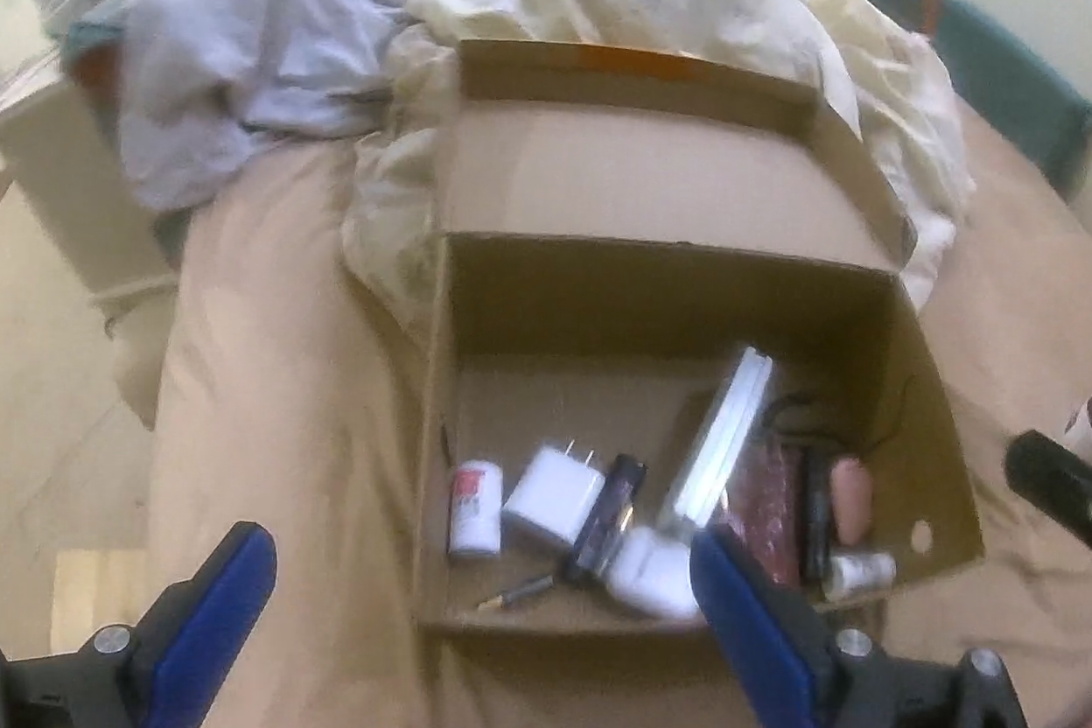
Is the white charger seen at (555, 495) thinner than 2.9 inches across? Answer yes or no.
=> yes
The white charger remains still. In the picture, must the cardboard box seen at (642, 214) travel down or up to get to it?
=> down
